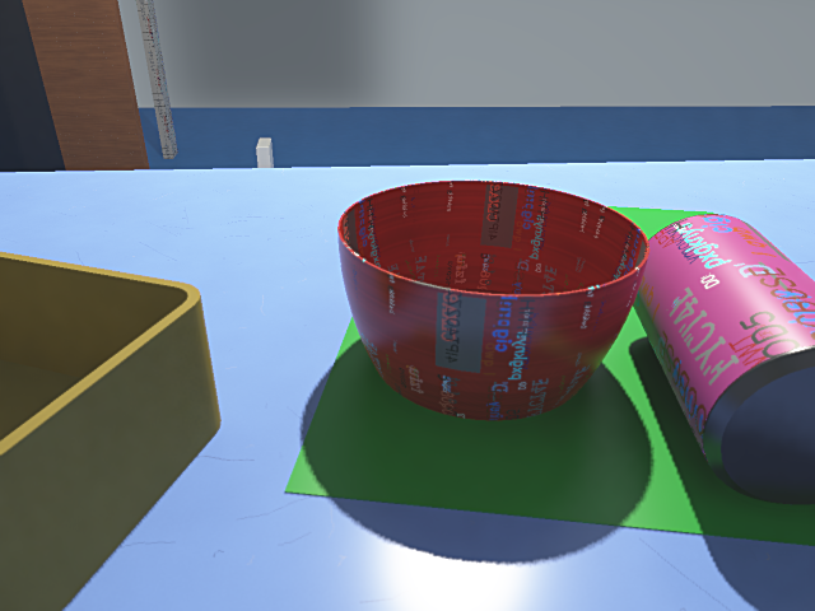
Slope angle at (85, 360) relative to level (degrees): 90°
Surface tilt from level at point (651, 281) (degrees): 74°
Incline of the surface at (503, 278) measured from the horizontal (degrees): 70°
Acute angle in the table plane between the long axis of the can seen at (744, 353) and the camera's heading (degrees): 5°
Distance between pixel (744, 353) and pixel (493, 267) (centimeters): 15.5 centimeters
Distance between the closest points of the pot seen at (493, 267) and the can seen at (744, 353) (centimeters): 0.9 centimeters
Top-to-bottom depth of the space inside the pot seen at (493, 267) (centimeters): 5.8 centimeters
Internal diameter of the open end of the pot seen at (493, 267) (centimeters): 12.9 centimeters
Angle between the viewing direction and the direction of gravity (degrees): 61°
